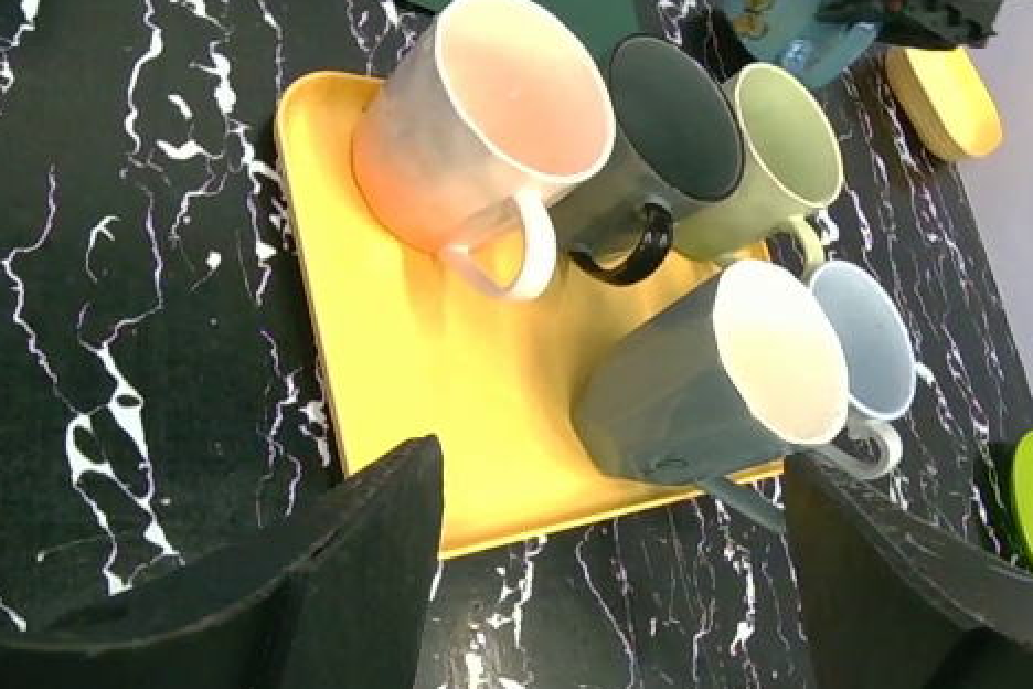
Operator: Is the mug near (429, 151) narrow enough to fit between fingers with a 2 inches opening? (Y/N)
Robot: N.
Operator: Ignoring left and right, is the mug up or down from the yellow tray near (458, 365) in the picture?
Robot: up
